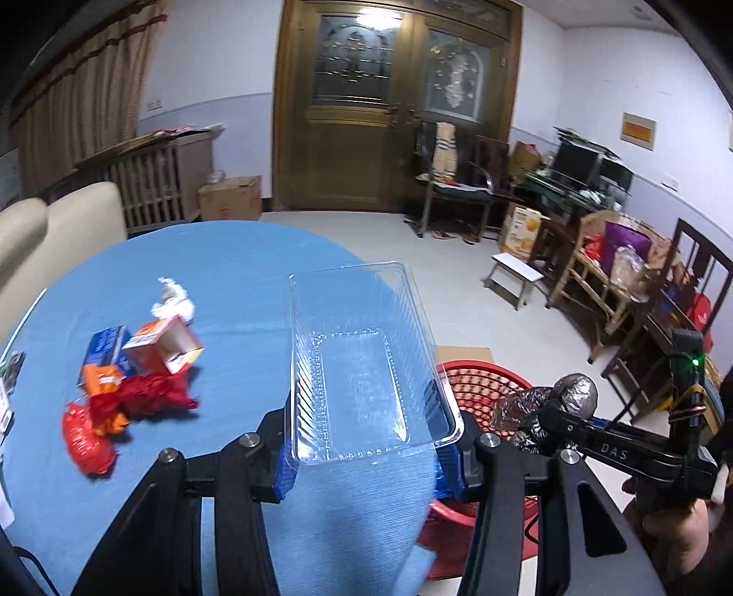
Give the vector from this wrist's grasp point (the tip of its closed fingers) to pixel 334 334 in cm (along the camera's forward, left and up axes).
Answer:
(2.7, 1.7, 2.3)

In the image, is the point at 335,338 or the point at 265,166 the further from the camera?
the point at 265,166

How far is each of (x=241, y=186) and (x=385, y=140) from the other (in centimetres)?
130.4

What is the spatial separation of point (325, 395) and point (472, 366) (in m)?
0.303

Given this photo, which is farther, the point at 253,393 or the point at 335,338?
the point at 253,393

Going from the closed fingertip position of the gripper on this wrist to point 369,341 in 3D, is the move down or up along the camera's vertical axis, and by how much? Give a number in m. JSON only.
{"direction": "up", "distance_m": 0.020}

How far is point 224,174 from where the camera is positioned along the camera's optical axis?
2.021 meters

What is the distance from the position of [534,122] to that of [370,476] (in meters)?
3.291

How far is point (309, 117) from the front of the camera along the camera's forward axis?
6.374 ft

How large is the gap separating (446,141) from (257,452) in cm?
261.1

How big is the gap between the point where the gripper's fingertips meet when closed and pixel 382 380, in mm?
17

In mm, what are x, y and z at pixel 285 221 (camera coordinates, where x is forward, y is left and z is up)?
(2244, 687, 795)

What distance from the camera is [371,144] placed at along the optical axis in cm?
217.6

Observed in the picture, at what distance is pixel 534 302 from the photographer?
1597 millimetres

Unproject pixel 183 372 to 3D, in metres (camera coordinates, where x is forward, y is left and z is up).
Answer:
(0.224, 0.174, -0.054)

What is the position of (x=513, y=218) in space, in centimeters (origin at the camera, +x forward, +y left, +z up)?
(194.0, -118.3, 76.8)

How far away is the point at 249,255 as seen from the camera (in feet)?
1.578

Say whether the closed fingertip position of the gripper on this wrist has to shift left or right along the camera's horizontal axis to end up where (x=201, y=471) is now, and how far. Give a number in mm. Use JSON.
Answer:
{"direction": "left", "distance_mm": 49}

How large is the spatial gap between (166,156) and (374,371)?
2143 mm

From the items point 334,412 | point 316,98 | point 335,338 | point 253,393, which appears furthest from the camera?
point 316,98

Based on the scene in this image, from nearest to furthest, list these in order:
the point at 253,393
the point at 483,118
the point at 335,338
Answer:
the point at 335,338 → the point at 253,393 → the point at 483,118

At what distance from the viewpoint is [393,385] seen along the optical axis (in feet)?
0.470

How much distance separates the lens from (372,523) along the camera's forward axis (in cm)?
17.3

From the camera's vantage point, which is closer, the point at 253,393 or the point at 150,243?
the point at 253,393

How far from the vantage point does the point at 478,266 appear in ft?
6.185

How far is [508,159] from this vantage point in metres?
2.204

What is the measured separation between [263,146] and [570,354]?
2731mm
